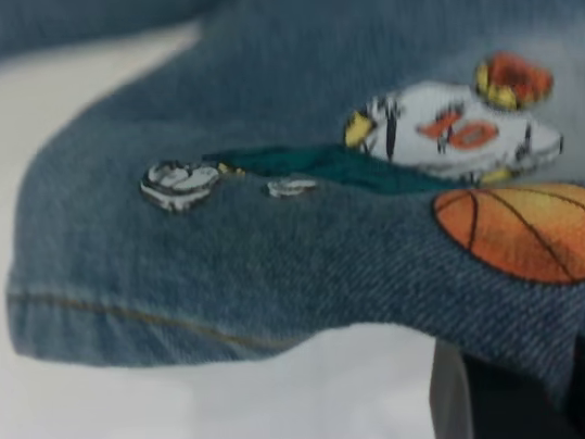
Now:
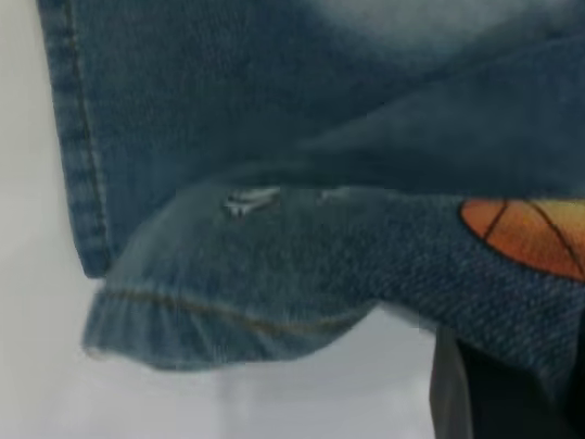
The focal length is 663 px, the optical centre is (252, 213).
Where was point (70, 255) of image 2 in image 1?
out of view
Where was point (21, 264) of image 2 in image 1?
out of view
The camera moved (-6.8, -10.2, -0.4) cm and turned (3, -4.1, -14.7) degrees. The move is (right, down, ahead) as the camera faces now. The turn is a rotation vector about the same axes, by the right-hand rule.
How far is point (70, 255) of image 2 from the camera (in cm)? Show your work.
Match in image 1: out of view, so can't triangulate
Estimated depth ~ 32.6 cm
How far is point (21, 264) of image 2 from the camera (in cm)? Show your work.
Match in image 1: out of view, so can't triangulate
Estimated depth ~ 32.6 cm
